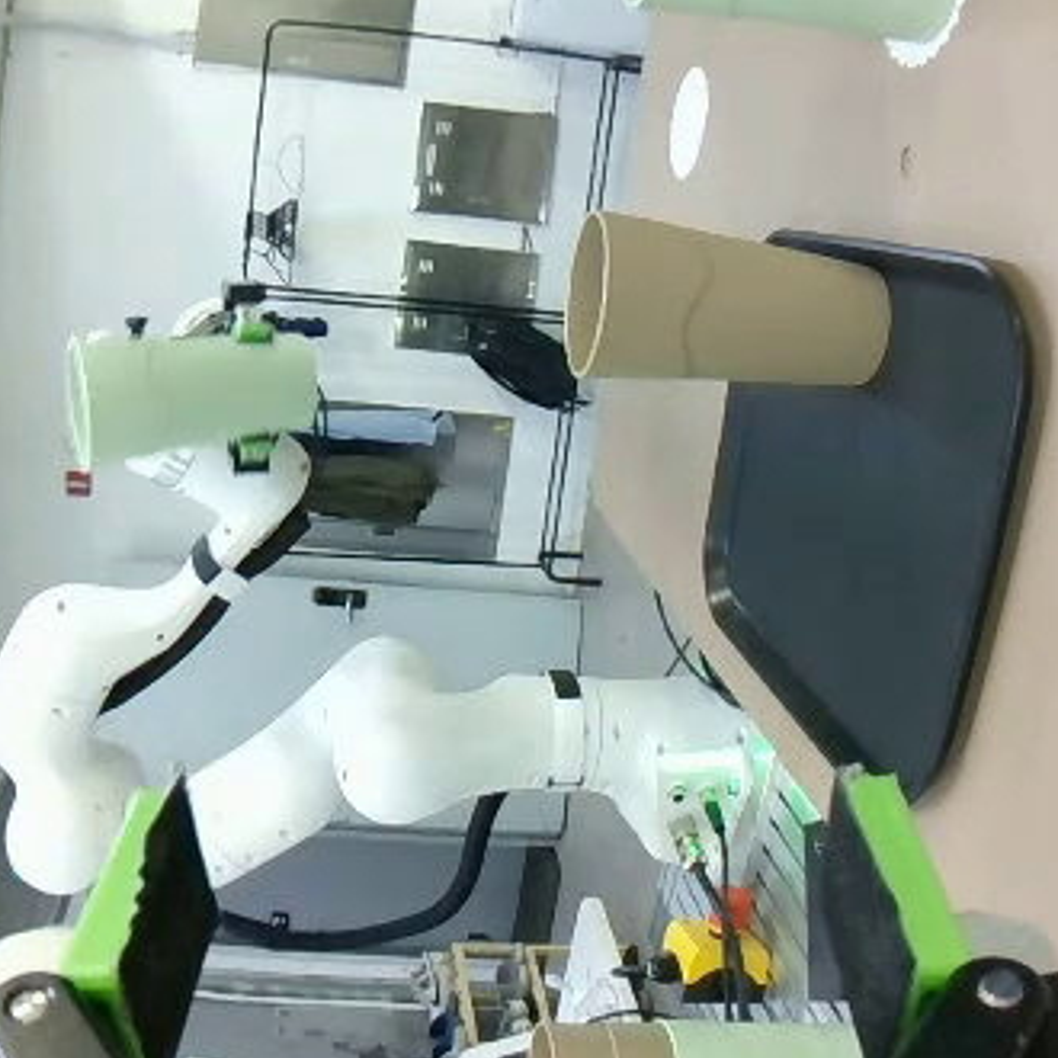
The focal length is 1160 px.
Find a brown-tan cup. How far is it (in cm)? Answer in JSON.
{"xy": [671, 299], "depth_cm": 54.7}
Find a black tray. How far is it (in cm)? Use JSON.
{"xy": [857, 517], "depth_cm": 60.1}
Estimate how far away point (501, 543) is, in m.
4.579
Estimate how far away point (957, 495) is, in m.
0.501
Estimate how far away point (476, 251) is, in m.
4.292
